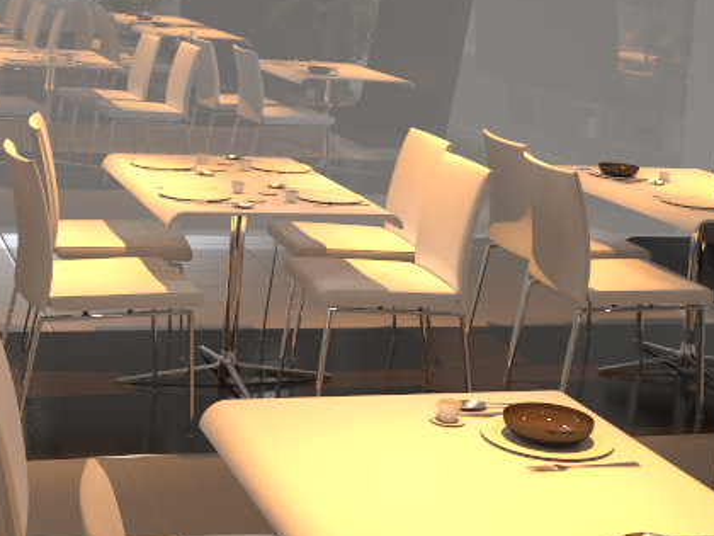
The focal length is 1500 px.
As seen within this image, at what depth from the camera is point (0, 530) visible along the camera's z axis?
94.3 inches

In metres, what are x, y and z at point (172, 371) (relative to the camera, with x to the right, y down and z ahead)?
(-0.65, 0.36, 5.44)

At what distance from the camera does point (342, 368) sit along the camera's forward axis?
5804mm

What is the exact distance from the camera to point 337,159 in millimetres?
7909

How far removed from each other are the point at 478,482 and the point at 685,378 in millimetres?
3638

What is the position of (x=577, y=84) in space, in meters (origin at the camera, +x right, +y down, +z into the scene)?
(1.22, -1.01, 8.30)

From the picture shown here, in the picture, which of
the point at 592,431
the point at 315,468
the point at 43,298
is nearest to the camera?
the point at 315,468

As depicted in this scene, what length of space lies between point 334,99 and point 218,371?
2667 mm

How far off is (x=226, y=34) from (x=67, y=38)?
0.81m

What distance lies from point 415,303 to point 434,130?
309 cm

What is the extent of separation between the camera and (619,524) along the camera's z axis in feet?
8.10

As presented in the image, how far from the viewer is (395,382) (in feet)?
18.7

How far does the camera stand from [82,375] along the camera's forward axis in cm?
545

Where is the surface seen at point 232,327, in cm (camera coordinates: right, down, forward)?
(-45, 21, 546)

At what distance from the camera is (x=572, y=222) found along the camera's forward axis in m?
5.33

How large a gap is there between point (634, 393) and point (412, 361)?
2.79 feet

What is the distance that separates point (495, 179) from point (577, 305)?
3.90 ft

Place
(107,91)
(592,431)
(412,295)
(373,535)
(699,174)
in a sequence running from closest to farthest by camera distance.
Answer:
(373,535) < (592,431) < (412,295) < (699,174) < (107,91)

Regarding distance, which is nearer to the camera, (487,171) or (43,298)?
(43,298)

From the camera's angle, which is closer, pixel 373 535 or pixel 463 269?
pixel 373 535

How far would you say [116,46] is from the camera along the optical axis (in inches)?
290

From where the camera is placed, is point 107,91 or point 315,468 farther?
point 107,91

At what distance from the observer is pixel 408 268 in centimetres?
543
